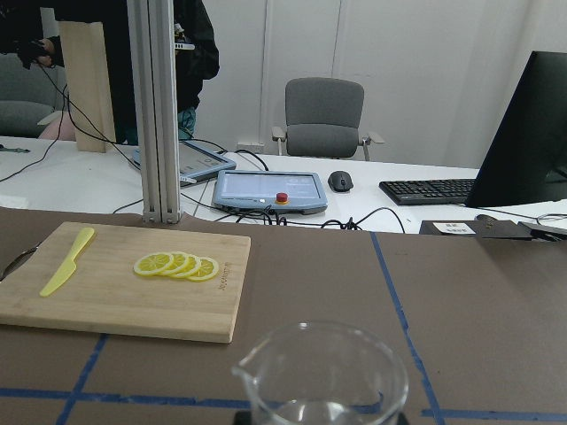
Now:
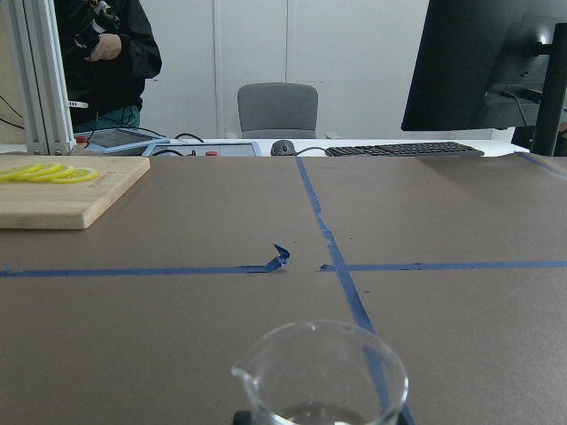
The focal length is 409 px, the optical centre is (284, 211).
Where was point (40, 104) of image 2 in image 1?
[158, 182]
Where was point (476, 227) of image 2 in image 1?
[537, 360]
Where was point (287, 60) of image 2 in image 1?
[335, 52]
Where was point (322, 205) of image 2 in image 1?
[408, 318]
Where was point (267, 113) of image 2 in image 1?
[312, 109]
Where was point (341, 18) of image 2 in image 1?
[395, 12]
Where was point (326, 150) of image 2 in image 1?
[381, 186]
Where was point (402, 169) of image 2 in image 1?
[468, 261]
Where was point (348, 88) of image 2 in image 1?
[394, 83]
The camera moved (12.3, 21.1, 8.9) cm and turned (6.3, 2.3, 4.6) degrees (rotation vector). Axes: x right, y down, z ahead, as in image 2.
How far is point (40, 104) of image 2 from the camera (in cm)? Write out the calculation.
Same point in image 1: (158, 182)
Lens distortion: small
With the camera's turn undone = (158, 182) rotated by (-6.3, -2.3, -4.6) degrees = (140, 238)
Disparity in y = 238 - 104 = 134 px
Pixels from centre = 238 - 211 = 27 px
Depth = (focal length * move down - pixels from centre * move ahead) / disparity = (409 * 21.1 - 27 * 8.9) / 134 = (8629.9 - 240.3) / 134 = 8389.6 / 134 = 62.6 cm
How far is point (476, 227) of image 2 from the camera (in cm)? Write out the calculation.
Same point in image 1: (537, 360)
Lens distortion: small
With the camera's turn undone = (537, 360) rotated by (-6.3, -2.3, -4.6) degrees = (538, 388)
Disparity in y = 388 - 227 = 161 px
Pixels from centre = 388 - 211 = 177 px
Depth = (focal length * move down - pixels from centre * move ahead) / disparity = (409 * 21.1 - 177 * 8.9) / 161 = (8629.9 - 1575.3) / 161 = 7054.6 / 161 = 43.8 cm
